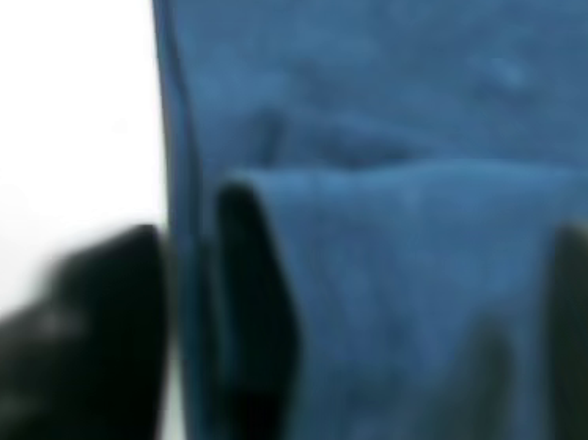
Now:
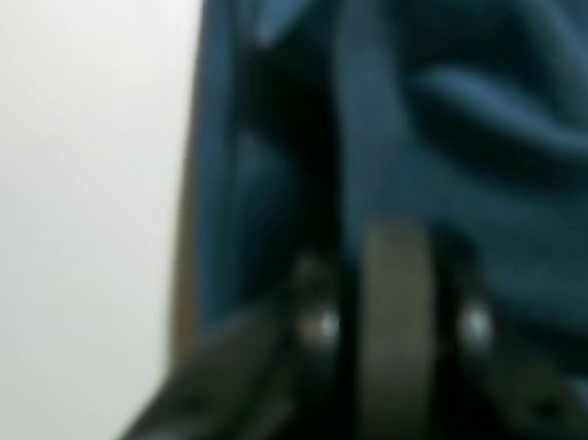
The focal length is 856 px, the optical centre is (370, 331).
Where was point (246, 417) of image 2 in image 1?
on the gripper
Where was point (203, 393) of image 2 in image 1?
on the gripper
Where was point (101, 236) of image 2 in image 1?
out of view
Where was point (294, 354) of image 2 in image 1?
on the gripper
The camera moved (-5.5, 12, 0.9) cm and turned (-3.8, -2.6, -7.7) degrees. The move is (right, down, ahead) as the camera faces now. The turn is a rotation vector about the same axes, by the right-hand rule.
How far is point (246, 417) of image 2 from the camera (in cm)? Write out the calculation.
Match in image 1: it moves with the camera, so can't triangulate
Depth ≈ 8.7 cm
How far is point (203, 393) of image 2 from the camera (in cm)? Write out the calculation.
Match in image 1: it moves with the camera, so can't triangulate
Depth ≈ 8.9 cm
